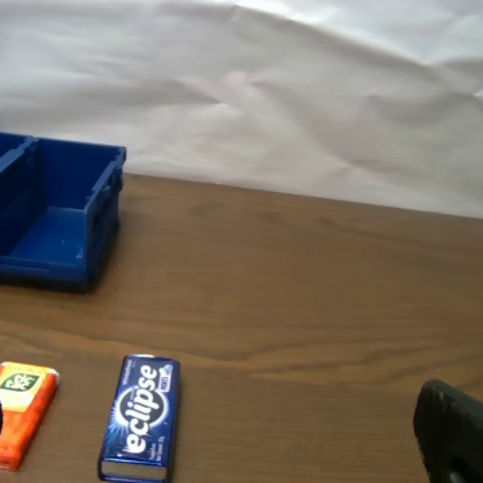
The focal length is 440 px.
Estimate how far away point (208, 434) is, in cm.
27.7
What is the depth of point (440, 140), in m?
0.578
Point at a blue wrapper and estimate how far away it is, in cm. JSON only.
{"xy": [134, 462], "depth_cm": 23.0}
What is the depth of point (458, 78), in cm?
53.5
